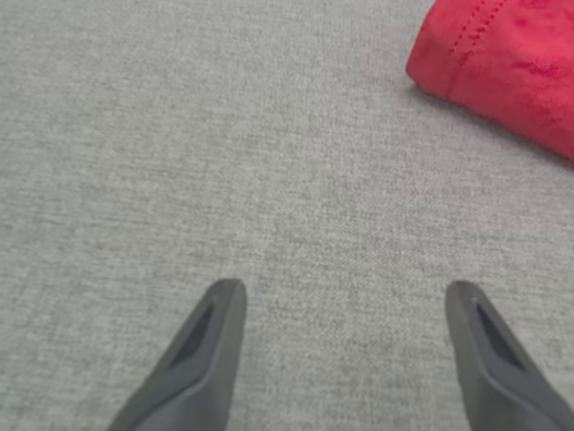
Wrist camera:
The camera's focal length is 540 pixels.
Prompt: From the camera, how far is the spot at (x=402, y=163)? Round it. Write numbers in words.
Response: sixteen centimetres

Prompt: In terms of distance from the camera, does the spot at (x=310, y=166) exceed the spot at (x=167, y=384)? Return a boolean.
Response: true

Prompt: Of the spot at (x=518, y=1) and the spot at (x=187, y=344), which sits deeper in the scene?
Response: the spot at (x=518, y=1)

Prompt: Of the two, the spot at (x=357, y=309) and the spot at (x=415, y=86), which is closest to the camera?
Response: the spot at (x=357, y=309)

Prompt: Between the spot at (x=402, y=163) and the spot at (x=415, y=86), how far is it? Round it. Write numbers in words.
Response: five centimetres

